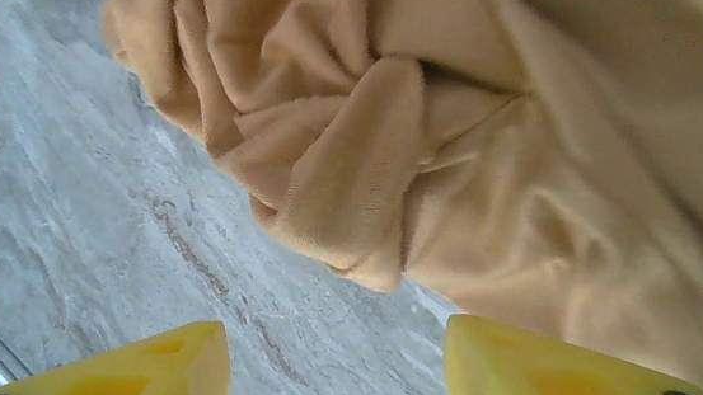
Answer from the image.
[request] fingertips to the fabric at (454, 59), full move in tool frame pls
(A) left by 2.5cm / up by 4.6cm / forward by 3.3cm (B) right by 2.5cm / up by 4.6cm / forward by 3.3cm (C) right by 2.5cm / down by 4.6cm / forward by 3.3cm (D) left by 2.5cm / down by 4.6cm / forward by 3.3cm
[reply] B
